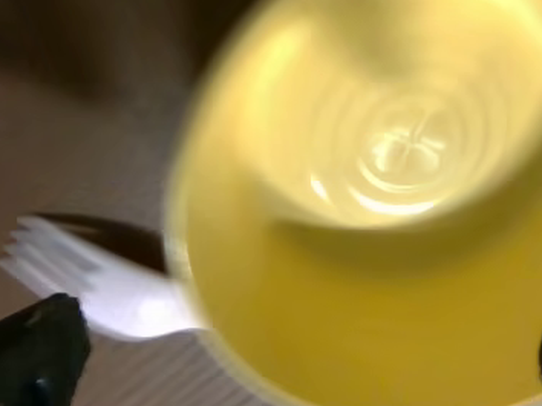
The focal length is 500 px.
Query: Please check if the fingers are aligned to the yellow cup at (374, 322) within 2 inches.
Result: yes
Query: How far are the gripper fingertips from the white plastic fork at (132, 302) in inches?
Result: 2.8 inches
Query: if the hand moves 0.6 inches straight ahead, does it still fall short of the yellow cup at (374, 322)
Result: yes
